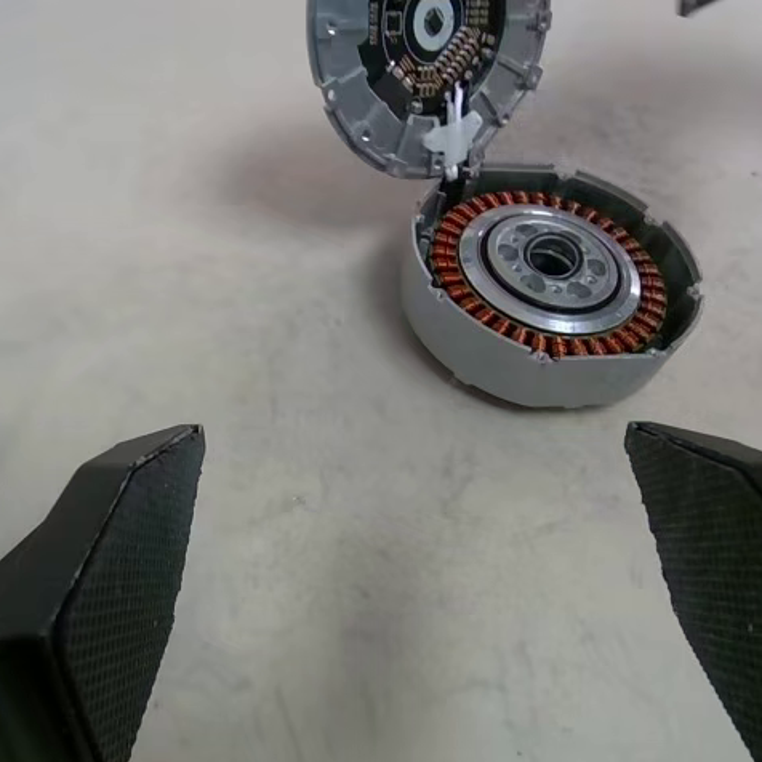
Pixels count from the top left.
**What horizontal direction, left or right, takes the lid at (420,79) to the copper-coiled motor housing at (573,328) in this picture?**
right

**is the copper-coiled motor housing at (573,328) more than 2 inches across
Answer yes or no.**
yes

**Moving the lid at (420,79) toward the copper-coiled motor housing at (573,328): up or down, as seen in the picture?**
down

